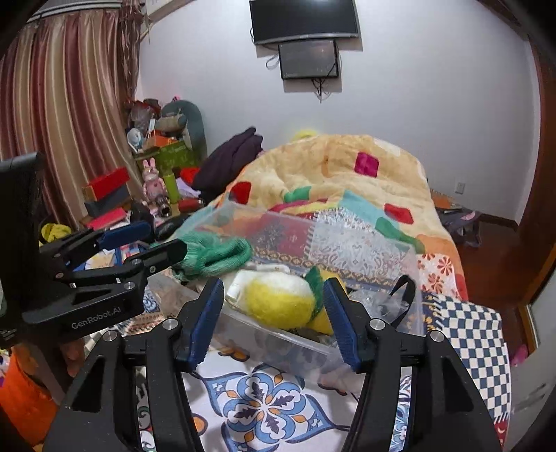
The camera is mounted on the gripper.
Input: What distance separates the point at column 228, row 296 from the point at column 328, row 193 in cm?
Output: 47.6 cm.
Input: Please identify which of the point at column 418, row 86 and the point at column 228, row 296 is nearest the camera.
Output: The point at column 228, row 296.
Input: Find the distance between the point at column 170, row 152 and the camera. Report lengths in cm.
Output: 145.3 cm.
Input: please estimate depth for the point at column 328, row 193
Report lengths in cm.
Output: 56.4 cm.
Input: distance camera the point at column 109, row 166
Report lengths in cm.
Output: 139.1 cm.
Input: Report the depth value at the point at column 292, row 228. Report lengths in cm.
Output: 31.1 cm.
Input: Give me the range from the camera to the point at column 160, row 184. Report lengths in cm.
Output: 105.7 cm.
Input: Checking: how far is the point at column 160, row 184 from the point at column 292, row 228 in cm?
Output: 101.8 cm.
